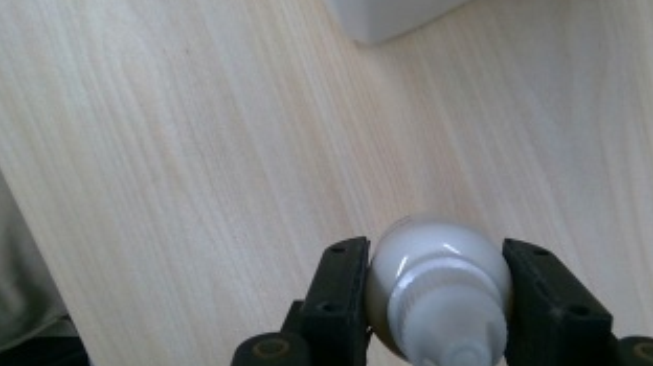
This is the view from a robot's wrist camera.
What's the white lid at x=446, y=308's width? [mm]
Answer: 22 millimetres
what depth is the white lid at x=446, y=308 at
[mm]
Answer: 76 millimetres
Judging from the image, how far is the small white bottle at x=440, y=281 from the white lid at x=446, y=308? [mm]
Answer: 6 millimetres
